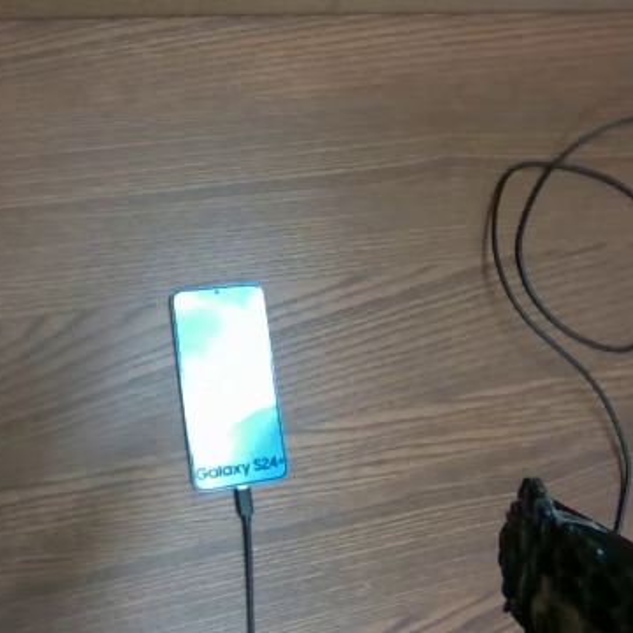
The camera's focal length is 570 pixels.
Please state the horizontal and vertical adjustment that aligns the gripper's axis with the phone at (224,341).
0.6 in to the left, 5.8 in down

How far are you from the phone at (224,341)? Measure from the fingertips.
14.3 in

